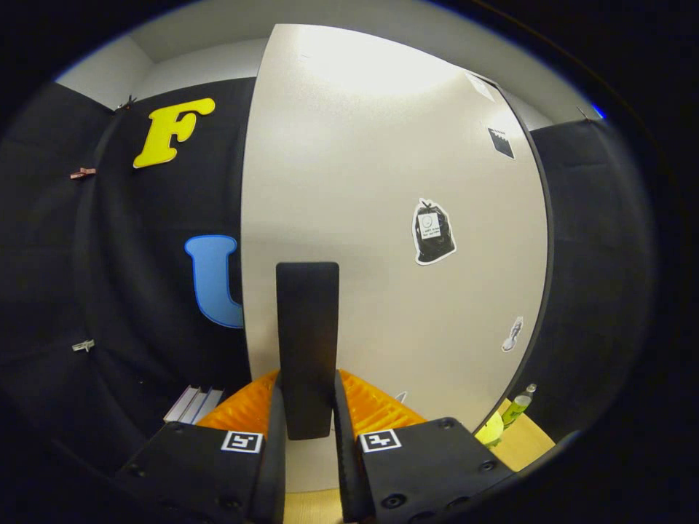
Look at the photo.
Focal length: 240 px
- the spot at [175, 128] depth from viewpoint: 472 mm
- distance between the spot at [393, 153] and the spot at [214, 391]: 513 mm
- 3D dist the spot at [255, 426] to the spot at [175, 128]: 839 mm
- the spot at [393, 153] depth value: 176 mm
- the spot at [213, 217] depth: 538 mm
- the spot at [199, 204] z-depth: 523 mm
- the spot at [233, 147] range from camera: 535 mm
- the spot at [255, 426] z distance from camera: 77 mm
